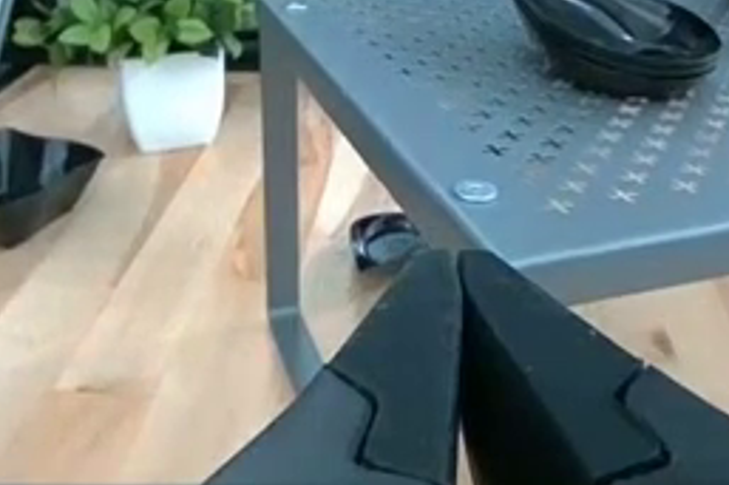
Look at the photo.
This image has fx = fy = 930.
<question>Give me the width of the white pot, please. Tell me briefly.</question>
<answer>Just about 6.2 cm.</answer>
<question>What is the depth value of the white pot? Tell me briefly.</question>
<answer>Its depth is about 58.0 cm.</answer>
